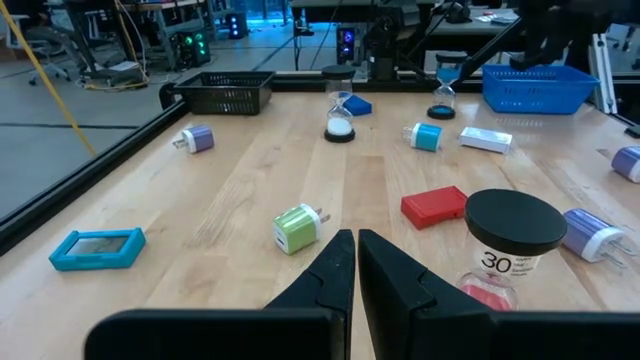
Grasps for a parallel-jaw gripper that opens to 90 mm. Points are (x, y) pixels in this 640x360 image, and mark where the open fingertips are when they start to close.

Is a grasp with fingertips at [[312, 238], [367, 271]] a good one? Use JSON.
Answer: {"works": false, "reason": "finger_hits_object"}

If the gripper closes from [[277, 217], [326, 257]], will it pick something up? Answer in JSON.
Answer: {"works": true}

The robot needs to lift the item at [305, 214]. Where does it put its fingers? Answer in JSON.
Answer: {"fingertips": [[269, 255], [324, 222]]}

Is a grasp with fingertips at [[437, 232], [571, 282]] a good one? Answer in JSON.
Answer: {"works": true}

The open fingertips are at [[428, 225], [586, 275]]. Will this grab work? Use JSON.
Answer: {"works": true}

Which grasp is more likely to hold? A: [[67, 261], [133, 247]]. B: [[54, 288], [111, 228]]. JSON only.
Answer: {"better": "B", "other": "too_narrow"}

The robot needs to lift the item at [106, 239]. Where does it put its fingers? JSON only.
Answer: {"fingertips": [[40, 269], [151, 252]]}

